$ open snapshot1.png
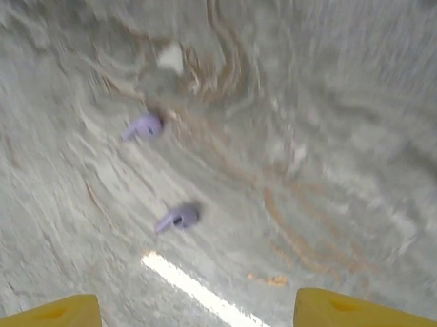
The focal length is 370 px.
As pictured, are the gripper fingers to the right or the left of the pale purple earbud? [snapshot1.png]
Right.
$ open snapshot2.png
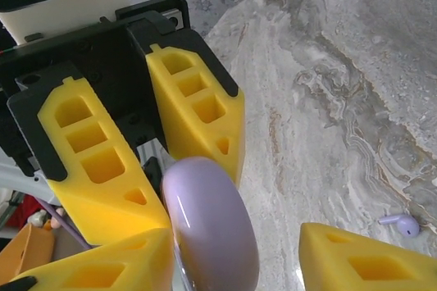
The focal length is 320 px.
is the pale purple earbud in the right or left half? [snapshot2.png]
Right.
